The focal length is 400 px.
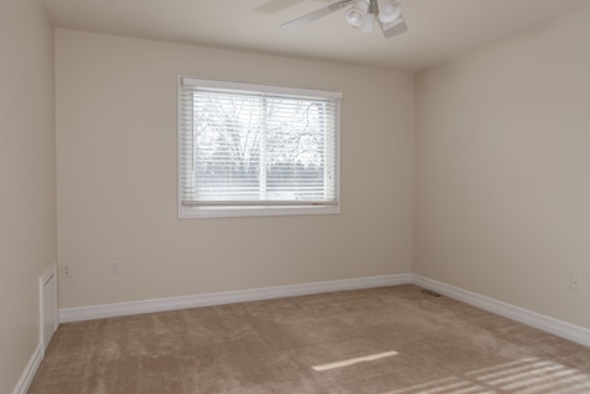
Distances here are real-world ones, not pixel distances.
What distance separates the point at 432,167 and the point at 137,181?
301cm

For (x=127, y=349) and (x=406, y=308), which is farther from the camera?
(x=406, y=308)

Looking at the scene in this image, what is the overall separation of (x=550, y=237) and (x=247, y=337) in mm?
2489

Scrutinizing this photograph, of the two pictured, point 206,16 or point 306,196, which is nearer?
point 206,16

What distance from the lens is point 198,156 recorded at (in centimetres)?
374

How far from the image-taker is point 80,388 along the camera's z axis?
229 centimetres

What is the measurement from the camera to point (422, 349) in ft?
9.18

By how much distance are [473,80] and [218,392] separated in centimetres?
343

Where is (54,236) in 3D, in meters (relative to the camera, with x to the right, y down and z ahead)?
(-1.91, 0.31, 3.20)

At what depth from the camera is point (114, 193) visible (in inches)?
137

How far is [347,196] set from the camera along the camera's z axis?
4336mm

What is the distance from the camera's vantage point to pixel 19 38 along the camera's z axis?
2.22m

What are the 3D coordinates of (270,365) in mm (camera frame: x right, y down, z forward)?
(-157, 1078, 2561)

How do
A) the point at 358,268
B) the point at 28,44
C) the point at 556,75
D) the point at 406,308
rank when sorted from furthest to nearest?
the point at 358,268 > the point at 406,308 > the point at 556,75 > the point at 28,44

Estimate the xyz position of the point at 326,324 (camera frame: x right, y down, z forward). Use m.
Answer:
(0.26, 1.05, 3.29)

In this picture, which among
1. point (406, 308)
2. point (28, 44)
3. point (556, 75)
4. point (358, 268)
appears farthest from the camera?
point (358, 268)

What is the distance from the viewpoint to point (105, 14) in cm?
298

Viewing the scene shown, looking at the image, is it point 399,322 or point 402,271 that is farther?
point 402,271

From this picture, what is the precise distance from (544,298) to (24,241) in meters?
3.67

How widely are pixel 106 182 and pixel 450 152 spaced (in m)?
3.31

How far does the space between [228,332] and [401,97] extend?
313cm

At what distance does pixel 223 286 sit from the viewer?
12.6ft

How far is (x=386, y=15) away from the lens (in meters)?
2.04
